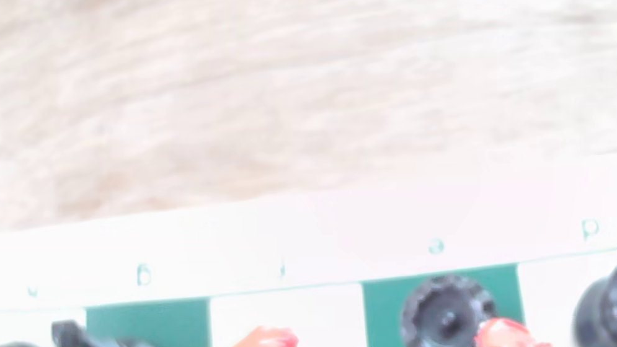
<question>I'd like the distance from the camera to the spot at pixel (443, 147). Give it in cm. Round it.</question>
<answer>Its depth is about 19 centimeters.</answer>
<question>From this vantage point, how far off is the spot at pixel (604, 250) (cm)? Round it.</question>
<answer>Roughly 17 centimeters.</answer>
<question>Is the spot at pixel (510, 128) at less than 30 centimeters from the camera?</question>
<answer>Yes</answer>
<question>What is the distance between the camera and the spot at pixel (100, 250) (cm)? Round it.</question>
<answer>Depth: 20 centimeters.</answer>
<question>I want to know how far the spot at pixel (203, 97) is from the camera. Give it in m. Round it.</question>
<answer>0.21 meters or so.</answer>
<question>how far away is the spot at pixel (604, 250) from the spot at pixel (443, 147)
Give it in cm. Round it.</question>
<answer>They're about 5 centimeters apart.</answer>
